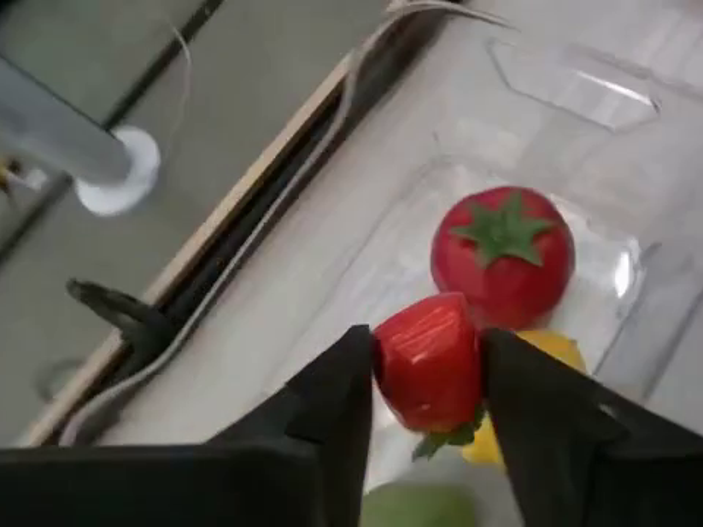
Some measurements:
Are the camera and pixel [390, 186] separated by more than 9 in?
yes

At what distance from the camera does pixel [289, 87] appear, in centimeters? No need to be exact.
Depth: 152 cm.

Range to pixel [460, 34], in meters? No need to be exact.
It's roughly 0.33 m from the lens.

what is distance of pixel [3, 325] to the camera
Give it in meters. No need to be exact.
I'd say 1.59 m.

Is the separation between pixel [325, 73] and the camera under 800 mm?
no

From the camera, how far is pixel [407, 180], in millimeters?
About 304 mm.

